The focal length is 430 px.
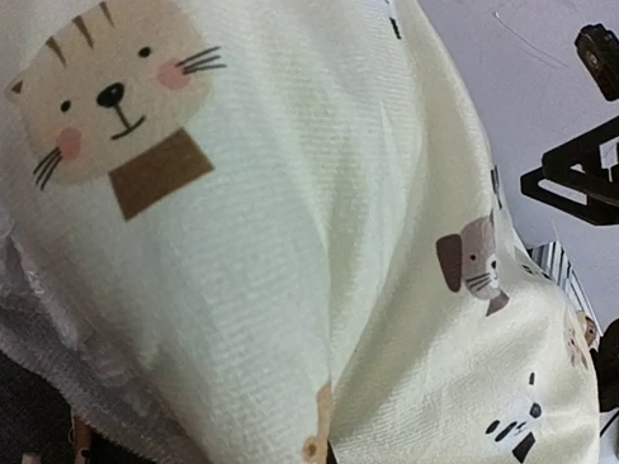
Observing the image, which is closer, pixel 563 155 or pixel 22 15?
pixel 22 15

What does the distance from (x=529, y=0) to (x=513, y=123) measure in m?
0.14

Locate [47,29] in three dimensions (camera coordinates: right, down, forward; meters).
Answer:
(-0.072, -0.056, 0.095)

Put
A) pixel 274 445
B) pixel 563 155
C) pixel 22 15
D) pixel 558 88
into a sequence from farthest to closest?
pixel 558 88 → pixel 563 155 → pixel 22 15 → pixel 274 445

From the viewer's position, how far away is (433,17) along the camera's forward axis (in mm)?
413

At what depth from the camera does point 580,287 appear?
22.17 inches

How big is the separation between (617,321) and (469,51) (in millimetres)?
333

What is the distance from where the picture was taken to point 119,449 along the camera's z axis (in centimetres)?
12.0

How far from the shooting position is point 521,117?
43.9 cm

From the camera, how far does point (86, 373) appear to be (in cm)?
11.7

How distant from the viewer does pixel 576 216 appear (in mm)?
304

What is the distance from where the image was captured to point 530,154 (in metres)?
0.46

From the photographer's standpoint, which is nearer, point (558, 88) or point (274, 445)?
point (274, 445)

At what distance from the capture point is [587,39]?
24.7 cm

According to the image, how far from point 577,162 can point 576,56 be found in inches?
9.39

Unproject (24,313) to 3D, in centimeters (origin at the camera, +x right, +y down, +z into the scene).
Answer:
(-8.7, 2.5, 11.1)

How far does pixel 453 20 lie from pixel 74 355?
0.45 meters

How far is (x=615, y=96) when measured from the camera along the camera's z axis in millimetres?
250

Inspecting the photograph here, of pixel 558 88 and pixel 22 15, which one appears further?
pixel 558 88

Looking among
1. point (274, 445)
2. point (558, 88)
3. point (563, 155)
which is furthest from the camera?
point (558, 88)

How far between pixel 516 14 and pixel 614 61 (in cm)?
17.0

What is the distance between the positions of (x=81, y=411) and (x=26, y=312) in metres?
0.04

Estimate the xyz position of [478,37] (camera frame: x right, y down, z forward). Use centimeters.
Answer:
(18.2, -20.7, 40.6)
